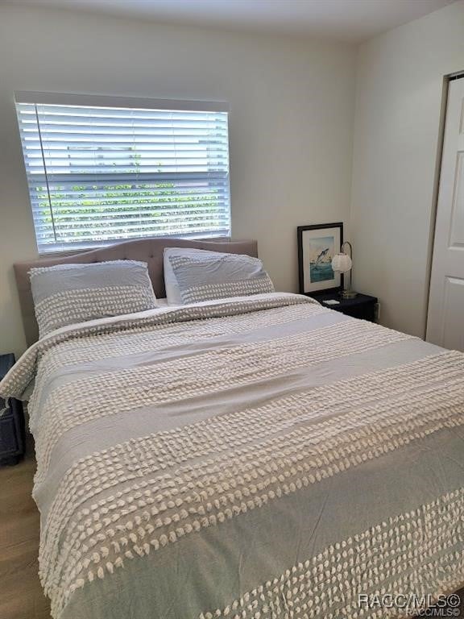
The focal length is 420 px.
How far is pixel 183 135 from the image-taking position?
2.80m

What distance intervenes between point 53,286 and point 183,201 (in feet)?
3.66

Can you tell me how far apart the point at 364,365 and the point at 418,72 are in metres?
2.22

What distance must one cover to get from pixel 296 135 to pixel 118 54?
1.34 metres

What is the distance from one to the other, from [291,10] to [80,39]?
1246mm

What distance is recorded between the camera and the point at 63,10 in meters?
2.33

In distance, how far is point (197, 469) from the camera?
103 centimetres

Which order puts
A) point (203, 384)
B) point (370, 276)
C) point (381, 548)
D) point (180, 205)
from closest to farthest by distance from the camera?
point (381, 548), point (203, 384), point (180, 205), point (370, 276)

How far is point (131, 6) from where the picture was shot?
231 centimetres

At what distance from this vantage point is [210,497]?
0.96m

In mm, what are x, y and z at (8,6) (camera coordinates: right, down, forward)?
(-1194, -1620, 2221)

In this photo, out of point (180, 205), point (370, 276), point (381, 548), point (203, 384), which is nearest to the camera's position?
point (381, 548)

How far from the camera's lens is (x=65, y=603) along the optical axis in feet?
2.79

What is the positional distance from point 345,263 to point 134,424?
2.41 m

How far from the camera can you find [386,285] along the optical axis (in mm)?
3275

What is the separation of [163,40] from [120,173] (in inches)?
33.7

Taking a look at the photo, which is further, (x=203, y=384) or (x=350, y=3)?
(x=350, y=3)

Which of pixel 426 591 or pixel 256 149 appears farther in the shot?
pixel 256 149

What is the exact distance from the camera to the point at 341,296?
334 cm

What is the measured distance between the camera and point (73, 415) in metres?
1.30

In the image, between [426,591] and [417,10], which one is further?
[417,10]

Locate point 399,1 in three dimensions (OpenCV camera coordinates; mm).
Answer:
(962, -1773, 2393)

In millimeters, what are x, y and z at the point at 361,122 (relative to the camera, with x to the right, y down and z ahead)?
(1014, -1468, 3260)
